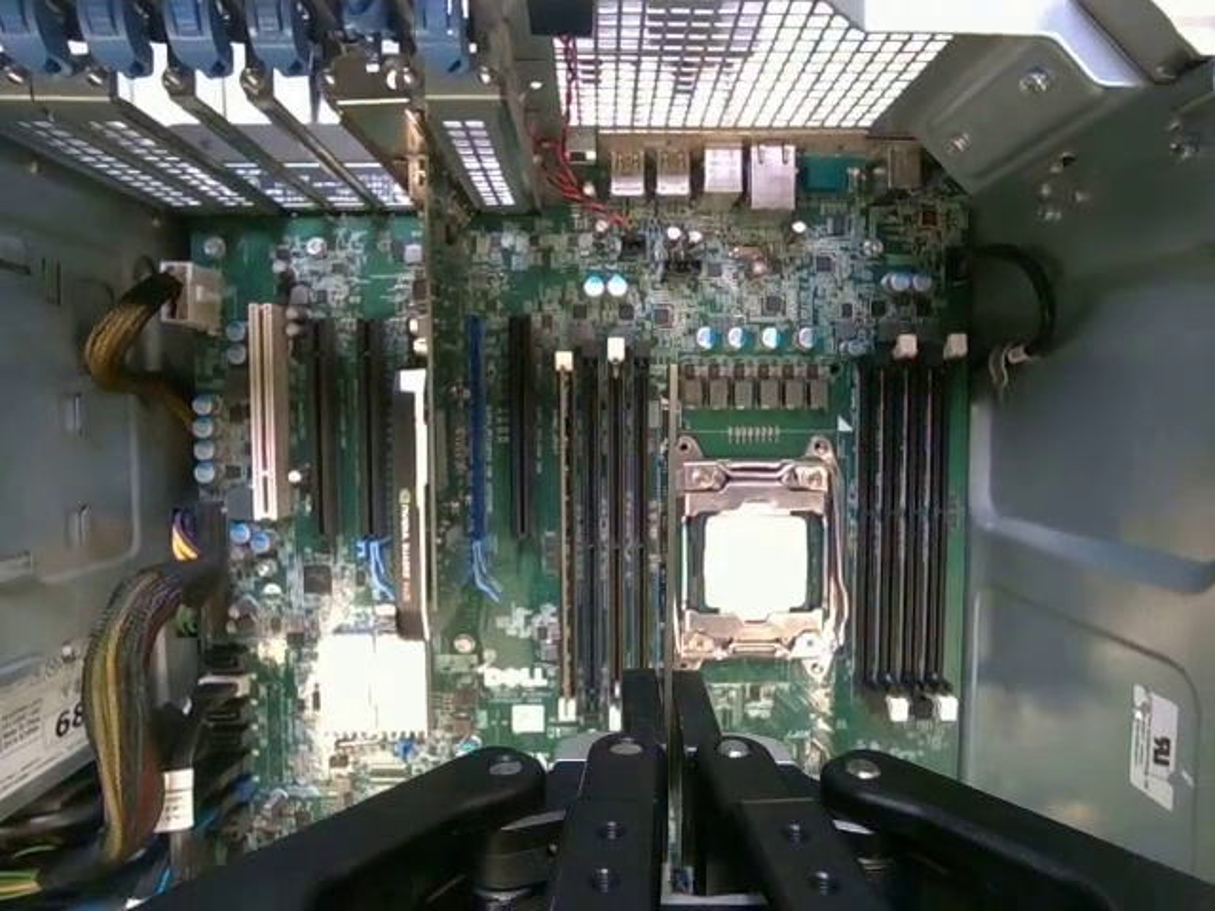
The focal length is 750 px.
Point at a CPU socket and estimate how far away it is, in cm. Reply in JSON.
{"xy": [762, 530], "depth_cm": 30.7}
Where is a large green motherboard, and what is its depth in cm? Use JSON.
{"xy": [507, 384], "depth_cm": 30.9}
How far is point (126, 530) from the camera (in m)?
0.274
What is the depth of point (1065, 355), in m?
0.254
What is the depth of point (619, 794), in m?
0.094
